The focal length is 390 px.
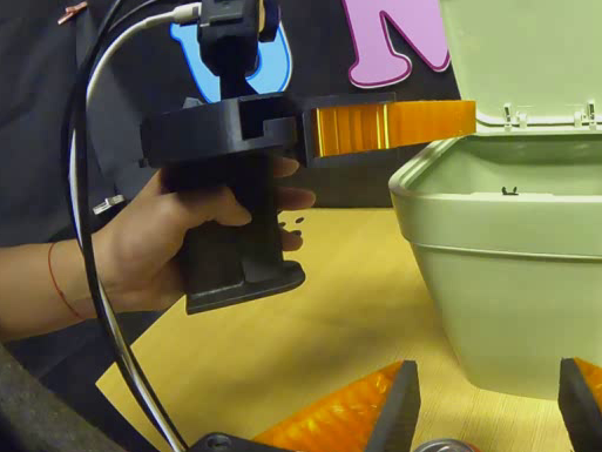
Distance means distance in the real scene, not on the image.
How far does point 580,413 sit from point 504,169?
0.35m

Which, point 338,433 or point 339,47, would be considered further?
point 339,47

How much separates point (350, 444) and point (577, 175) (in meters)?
0.38

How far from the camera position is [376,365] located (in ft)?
1.44

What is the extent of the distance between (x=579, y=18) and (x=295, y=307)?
590mm

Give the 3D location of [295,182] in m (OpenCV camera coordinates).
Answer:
(-0.017, -0.116, 0.919)

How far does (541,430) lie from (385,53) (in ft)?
1.96

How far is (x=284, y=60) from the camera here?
0.63m

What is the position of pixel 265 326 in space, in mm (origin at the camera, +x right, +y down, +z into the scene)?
(-69, 179, 597)

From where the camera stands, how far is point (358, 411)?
11.4cm

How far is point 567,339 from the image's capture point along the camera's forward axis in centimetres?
21.0

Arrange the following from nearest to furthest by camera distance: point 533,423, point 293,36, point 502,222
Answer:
1. point 502,222
2. point 533,423
3. point 293,36

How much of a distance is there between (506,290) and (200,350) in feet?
1.78

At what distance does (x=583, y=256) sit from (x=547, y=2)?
0.26 meters

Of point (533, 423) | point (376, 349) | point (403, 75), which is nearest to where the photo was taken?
point (533, 423)

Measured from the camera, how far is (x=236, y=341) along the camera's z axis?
59.3 centimetres

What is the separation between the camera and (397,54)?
50.8cm

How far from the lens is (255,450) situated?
8.6cm

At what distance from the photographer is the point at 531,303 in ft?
0.69

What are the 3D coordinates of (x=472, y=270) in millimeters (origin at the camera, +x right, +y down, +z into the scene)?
(111, 35, 228)

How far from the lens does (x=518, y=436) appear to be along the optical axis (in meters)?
0.27

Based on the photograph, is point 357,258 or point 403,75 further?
point 357,258
